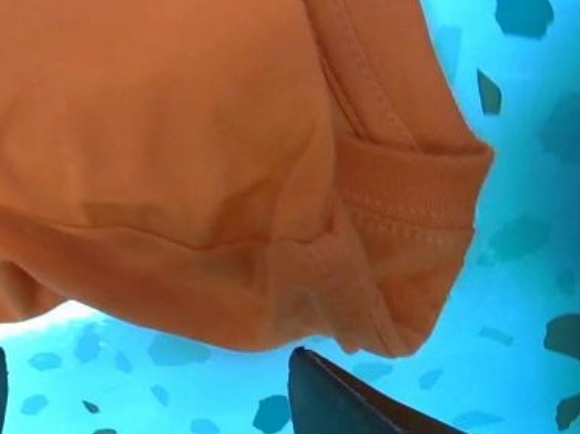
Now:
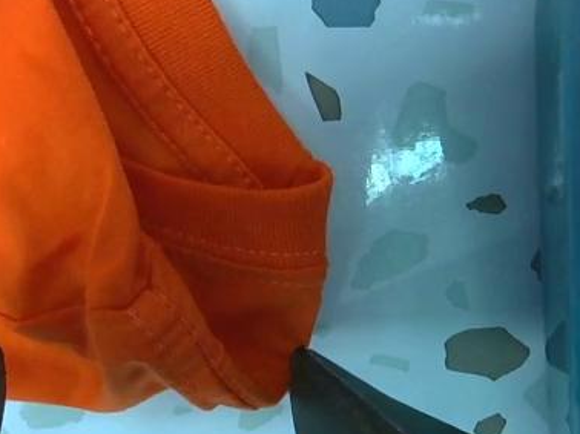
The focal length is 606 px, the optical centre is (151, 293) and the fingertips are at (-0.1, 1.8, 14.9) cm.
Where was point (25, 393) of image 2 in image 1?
[167, 325]
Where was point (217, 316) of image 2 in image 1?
[375, 267]
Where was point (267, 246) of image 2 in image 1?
[427, 206]
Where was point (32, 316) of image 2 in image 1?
[210, 247]
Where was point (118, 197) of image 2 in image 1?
[321, 147]
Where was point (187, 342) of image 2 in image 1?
[353, 284]
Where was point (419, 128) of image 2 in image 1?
[563, 132]
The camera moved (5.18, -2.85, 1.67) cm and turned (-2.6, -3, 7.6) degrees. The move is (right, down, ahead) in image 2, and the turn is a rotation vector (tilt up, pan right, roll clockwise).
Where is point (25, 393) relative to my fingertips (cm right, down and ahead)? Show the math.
In image 1: (167, 325)
Lens distortion: small
With the camera's turn undone = (167, 325) rotated by (2.6, 3, -7.6) degrees = (201, 293)
Parallax in x = 201 - 25 = 176 px
Pixels from centre = 201 - 151 = 50 px
Depth = (focal length * move right - pixels from centre * move ahead) / parallax = (606 * 5.18 - 50 * 1.67) / 176 = (3139.08 - 83.5) / 176 = 3055.58 / 176 = 17.4 cm
Right of the camera = (x - centre x) * depth / focal length = (25 - 151) * 17.4 / 606 = -3.6 cm
Down from the camera = (y - centre y) * depth / focal length = (393 - 293) * 17.4 / 606 = 2.9 cm
Offset = (right, down, depth) - fingertips = (-3.6, 2.9, 17.4) - (-0.1, 1.8, 14.9) = (-3.5, 1.1, 2.5) cm
Between the fingers? no
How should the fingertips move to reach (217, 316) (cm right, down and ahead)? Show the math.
In image 1: (375, 267)
Lens distortion: small
With the camera's turn undone = (375, 267) rotated by (2.6, 3, -7.6) degrees = (405, 206)
Parallax in x = 405 - 217 = 188 px
Pixels from centre = 405 - 151 = 254 px
Depth = (focal length * move right - pixels from centre * move ahead) / parallax = (606 * 5.18 - 254 * 1.67) / 188 = (3139.08 - 424.18) / 188 = 2714.9 / 188 = 14.4 cm
Right of the camera = (x - centre x) * depth / focal length = (217 - 151) * 14.4 / 606 = 1.6 cm
Down from the camera = (y - centre y) * depth / focal length = (316 - 293) * 14.4 / 606 = 0.5 cm
Offset = (right, down, depth) - fingertips = (1.6, 0.5, 14.4) - (-0.1, 1.8, 14.9) = (1.7, -1.3, -0.5) cm
Between the fingers? maybe
